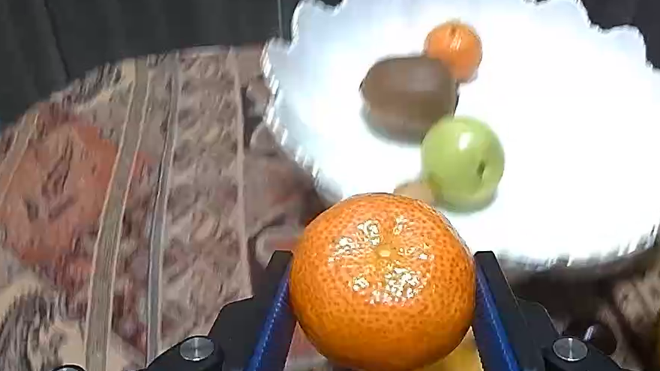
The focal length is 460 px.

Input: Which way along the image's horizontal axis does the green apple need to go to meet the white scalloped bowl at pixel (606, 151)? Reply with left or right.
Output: Right.
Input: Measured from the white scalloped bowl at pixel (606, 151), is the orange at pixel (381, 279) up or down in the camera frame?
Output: Down.
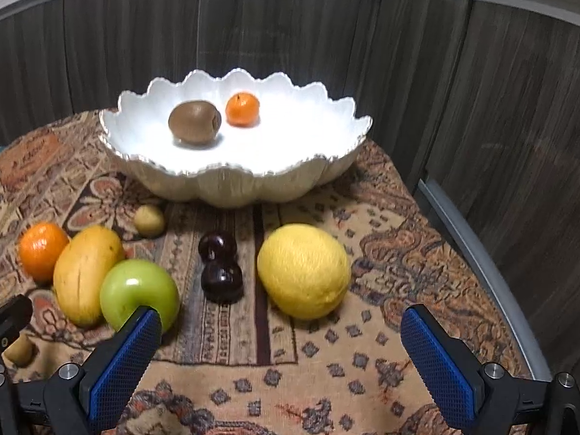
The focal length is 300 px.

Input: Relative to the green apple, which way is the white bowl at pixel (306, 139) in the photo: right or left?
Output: Right.
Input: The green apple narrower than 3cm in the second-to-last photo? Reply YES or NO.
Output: NO.
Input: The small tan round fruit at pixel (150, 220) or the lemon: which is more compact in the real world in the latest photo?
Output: The small tan round fruit.
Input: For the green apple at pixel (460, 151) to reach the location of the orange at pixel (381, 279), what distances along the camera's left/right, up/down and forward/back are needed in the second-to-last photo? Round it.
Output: Left 4cm, down 2cm, back 15cm.
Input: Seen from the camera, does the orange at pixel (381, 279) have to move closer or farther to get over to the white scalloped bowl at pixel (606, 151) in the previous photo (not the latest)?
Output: Farther.
